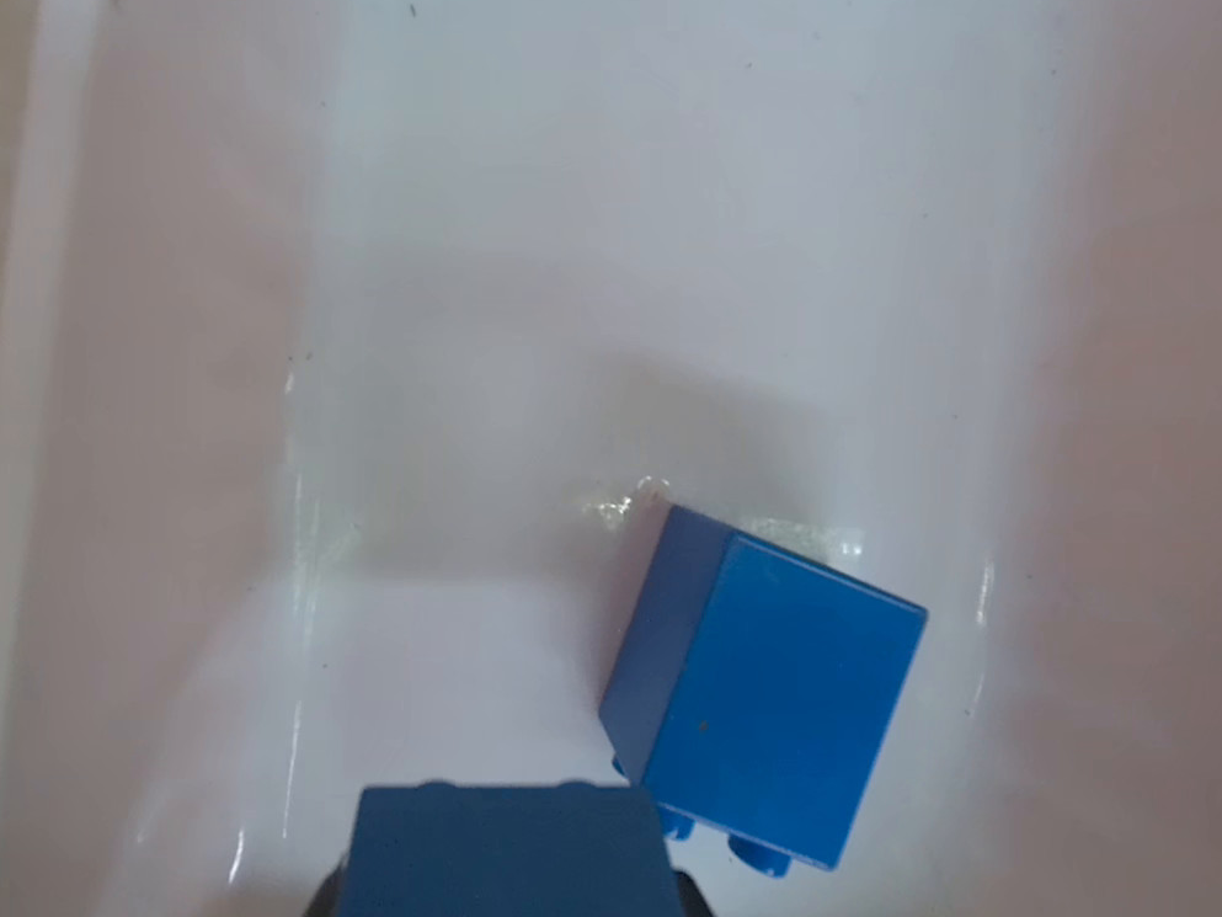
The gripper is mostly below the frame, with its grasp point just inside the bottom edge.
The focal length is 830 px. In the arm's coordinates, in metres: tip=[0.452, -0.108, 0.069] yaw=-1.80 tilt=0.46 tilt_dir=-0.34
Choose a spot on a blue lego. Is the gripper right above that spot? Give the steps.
Blue lego: pixel (763, 661)
Where the gripper would land: (498, 915)
Offset right in the image ≈ 0.039 m
Offset up in the image ≈ 0.020 m
Image right, in the arm's axes = (cos(yaw), sin(yaw)) = (cos(-1.80), sin(-1.80)) = (-0.227, -0.974)
Image up, in the arm's axes = (-sin(yaw), cos(yaw)) = (0.974, -0.227)
Move = offset right × image right + offset up × image up = 0.039 × (-0.227, -0.974) + 0.020 × (0.974, -0.227) = (0.011, -0.043) m
New position = tip + move = (0.452, -0.108) + (0.011, -0.043) = (0.463, -0.151) m
Distance to move = √(0.011² + (-0.043)²) = 0.044 m
Lined up (within 0.02 m)? 0.044 ≥ 0.02, so no
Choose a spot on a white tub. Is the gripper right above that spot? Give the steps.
White tub: pixel (928, 138)
Where the gripper would land: (498, 915)
Offset right in the image ≈ 0.080 m
Offset up in the image ≈ 0.100 m
Image right, in the arm's axes = (cos(yaw), sin(yaw)) = (cos(-1.80), sin(-1.80)) = (-0.227, -0.974)
Image up, in the arm's axes = (-sin(yaw), cos(yaw)) = (0.974, -0.227)
Move = offset right × image right + offset up × image up = 0.080 × (-0.227, -0.974) + 0.100 × (0.974, -0.227) = (0.079, -0.101) m
New position = tip + move = (0.452, -0.108) + (0.079, -0.101) = (0.531, -0.209) m
Distance to move = √(0.079² + (-0.101)²) = 0.128 m
Lined up (within 0.02 m)? 0.128 ≥ 0.02, so no
